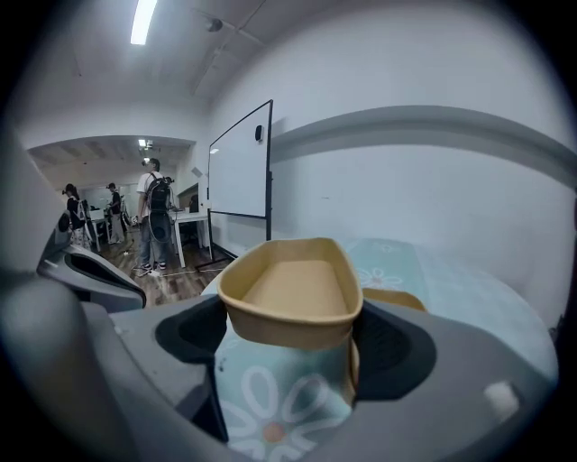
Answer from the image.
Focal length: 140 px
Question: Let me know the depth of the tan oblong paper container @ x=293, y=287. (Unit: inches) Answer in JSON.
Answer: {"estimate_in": 4.9}

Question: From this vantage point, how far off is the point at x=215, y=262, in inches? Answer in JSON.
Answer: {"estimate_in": 78.9}

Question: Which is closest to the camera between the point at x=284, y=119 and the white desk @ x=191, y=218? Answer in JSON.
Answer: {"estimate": "point at x=284, y=119"}

